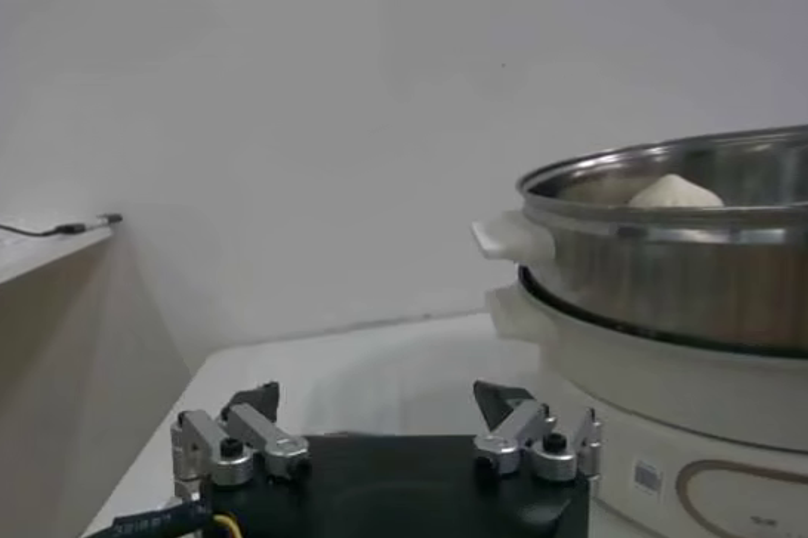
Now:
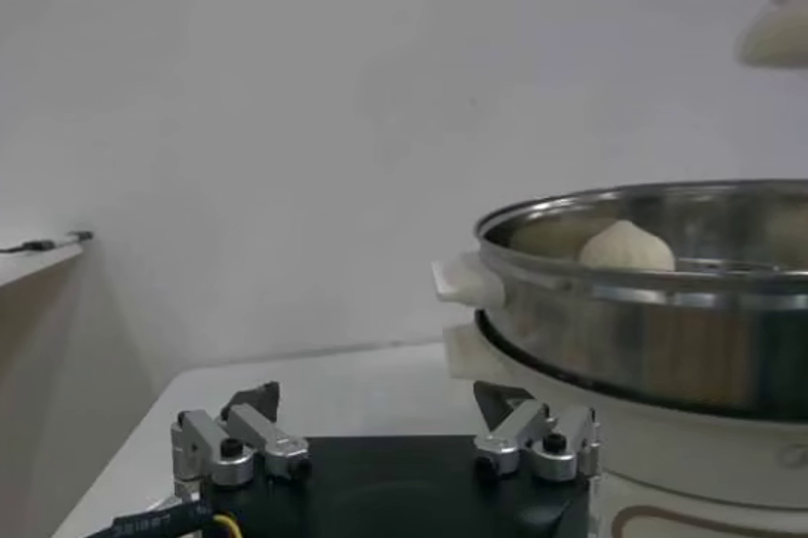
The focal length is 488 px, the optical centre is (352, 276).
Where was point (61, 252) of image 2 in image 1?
[91, 235]
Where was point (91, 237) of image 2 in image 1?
[120, 219]
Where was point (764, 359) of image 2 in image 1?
out of view
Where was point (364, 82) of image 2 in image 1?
[389, 49]
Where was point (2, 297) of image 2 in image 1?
[36, 282]
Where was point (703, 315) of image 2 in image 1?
[772, 252]
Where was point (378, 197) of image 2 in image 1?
[406, 168]
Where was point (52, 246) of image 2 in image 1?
[83, 229]
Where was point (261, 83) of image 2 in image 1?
[284, 55]
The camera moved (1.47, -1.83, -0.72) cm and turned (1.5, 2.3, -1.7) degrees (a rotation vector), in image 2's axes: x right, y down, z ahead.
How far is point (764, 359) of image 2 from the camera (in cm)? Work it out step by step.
In image 1: out of view, so can't triangulate
Depth ~ 22.1 cm
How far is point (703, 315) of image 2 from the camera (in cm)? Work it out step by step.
In image 1: (772, 252)
Lens distortion: small
Corrected for the turn = (772, 252) rotated by (-1.5, -2.3, 1.7) degrees = (739, 277)
Parallax in y = 277 - 315 = -38 px
Pixels from centre = 277 - 276 = 1 px
Depth = (focal length * move down - pixels from centre * move ahead) / parallax = (488 * (-1.83) - 1 * (-0.72)) / (-38) = (-893.04 - (-0.72)) / (-38) = -892.32 / (-38) = 23.5 cm
